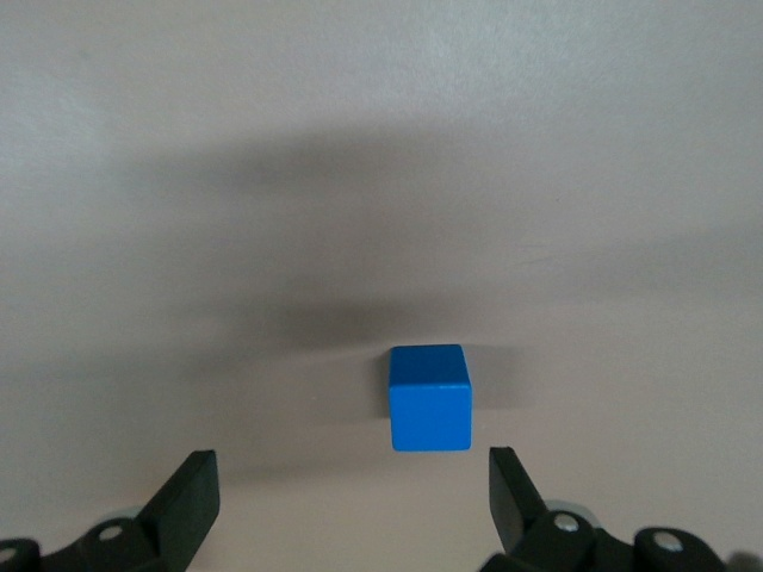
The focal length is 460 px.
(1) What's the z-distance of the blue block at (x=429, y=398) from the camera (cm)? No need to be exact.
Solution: ~27 cm
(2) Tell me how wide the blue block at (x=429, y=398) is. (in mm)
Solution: ~50 mm
